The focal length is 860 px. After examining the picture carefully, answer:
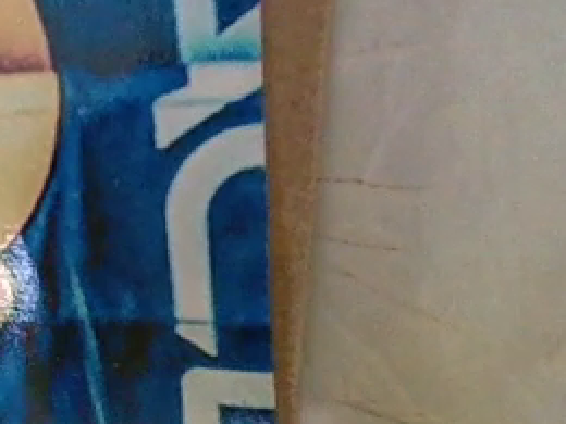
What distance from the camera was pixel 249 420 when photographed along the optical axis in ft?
0.322

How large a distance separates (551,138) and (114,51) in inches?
1.68

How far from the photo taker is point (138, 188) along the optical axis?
9.0 cm

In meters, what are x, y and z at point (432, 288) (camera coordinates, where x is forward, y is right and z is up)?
(0.091, 0.015, -0.008)

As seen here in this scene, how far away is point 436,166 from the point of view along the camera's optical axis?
87 mm

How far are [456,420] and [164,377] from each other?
3.2cm

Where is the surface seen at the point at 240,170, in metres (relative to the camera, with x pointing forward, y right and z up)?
(0.088, -0.004, 0.004)

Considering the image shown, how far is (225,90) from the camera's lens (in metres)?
0.085

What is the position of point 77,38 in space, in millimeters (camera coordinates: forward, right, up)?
(85, -21, 18)

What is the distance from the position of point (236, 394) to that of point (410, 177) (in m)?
0.031

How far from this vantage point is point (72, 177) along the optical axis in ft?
0.297

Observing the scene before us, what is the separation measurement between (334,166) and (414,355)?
0.022m

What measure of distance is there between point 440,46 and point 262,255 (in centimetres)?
2.8

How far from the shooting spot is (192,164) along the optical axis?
8.8 centimetres

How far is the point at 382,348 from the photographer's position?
0.094 metres

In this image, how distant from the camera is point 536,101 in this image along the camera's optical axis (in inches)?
3.26

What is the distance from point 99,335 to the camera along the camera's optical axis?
0.097m
